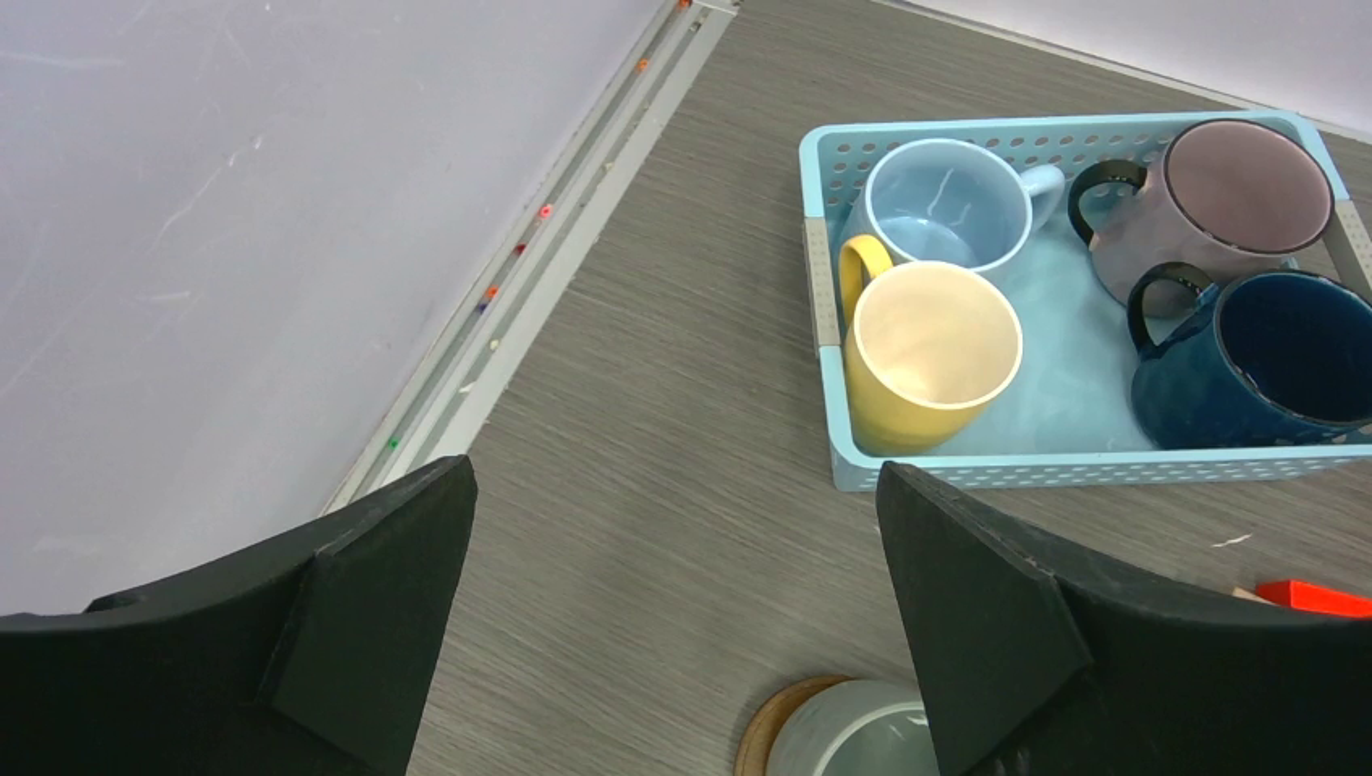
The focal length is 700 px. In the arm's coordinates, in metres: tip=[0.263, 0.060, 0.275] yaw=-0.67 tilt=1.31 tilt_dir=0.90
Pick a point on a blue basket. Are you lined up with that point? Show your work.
Blue basket: pixel (825, 348)
Going straight down, the gripper lands at: (689, 623)
Gap right in the picture ~ 0.071 m
Gap up in the picture ~ 0.121 m
Picture right, in the arm's axes = (cos(yaw), sin(yaw)) = (cos(-0.67), sin(-0.67)) = (0.784, -0.621)
Picture up, in the arm's axes = (-sin(yaw), cos(yaw)) = (0.621, 0.784)
Move = gap right * picture right + gap up * picture up = 0.071 * (0.784, -0.621) + 0.121 * (0.621, 0.784) = (0.131, 0.051) m
Goal = tip + move = (0.263, 0.060) + (0.131, 0.051) = (0.394, 0.111) m
Length of the move = sqrt(0.131**2 + 0.051**2) = 0.141 m
Lined up (within 0.02 m)? 0.141 >= 0.02, so no
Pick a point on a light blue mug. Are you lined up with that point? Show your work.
Light blue mug: pixel (955, 202)
Going straight down, the gripper lands at: (689, 623)
Gap right in the picture ~ 0.164 m
Gap up in the picture ~ 0.233 m
Picture right, in the arm's axes = (cos(yaw), sin(yaw)) = (cos(-0.67), sin(-0.67)) = (0.784, -0.621)
Picture up, in the arm's axes = (-sin(yaw), cos(yaw)) = (0.621, 0.784)
Move = gap right * picture right + gap up * picture up = 0.164 * (0.784, -0.621) + 0.233 * (0.621, 0.784) = (0.273, 0.081) m
Goal = tip + move = (0.263, 0.060) + (0.273, 0.081) = (0.536, 0.141) m
Length of the move = sqrt(0.273**2 + 0.081**2) = 0.285 m
Lined up (within 0.02 m)? 0.285 >= 0.02, so no
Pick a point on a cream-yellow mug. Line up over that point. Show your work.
Cream-yellow mug: pixel (935, 337)
Going straight down, the gripper lands at: (689, 623)
Gap right in the picture ~ 0.125 m
Gap up in the picture ~ 0.123 m
Picture right, in the arm's axes = (cos(yaw), sin(yaw)) = (cos(-0.67), sin(-0.67)) = (0.784, -0.621)
Picture up, in the arm's axes = (-sin(yaw), cos(yaw)) = (0.621, 0.784)
Move = gap right * picture right + gap up * picture up = 0.125 * (0.784, -0.621) + 0.123 * (0.621, 0.784) = (0.174, 0.019) m
Goal = tip + move = (0.263, 0.060) + (0.174, 0.019) = (0.437, 0.079) m
Length of the move = sqrt(0.174**2 + 0.019**2) = 0.175 m
Lined up before moving (within 0.02 m)? 0.175 >= 0.02, so no
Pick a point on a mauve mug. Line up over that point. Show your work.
Mauve mug: pixel (1246, 186)
Going straight down, the gripper lands at: (689, 623)
Gap right in the picture ~ 0.310 m
Gap up in the picture ~ 0.215 m
Picture right, in the arm's axes = (cos(yaw), sin(yaw)) = (cos(-0.67), sin(-0.67)) = (0.784, -0.621)
Picture up, in the arm's axes = (-sin(yaw), cos(yaw)) = (0.621, 0.784)
Move = gap right * picture right + gap up * picture up = 0.310 * (0.784, -0.621) + 0.215 * (0.621, 0.784) = (0.377, -0.024) m
Goal = tip + move = (0.263, 0.060) + (0.377, -0.024) = (0.640, 0.036) m
Length of the move = sqrt(0.377**2 + (-0.024)**2) = 0.378 m
Lined up before moving (within 0.02 m)? 0.378 >= 0.02, so no
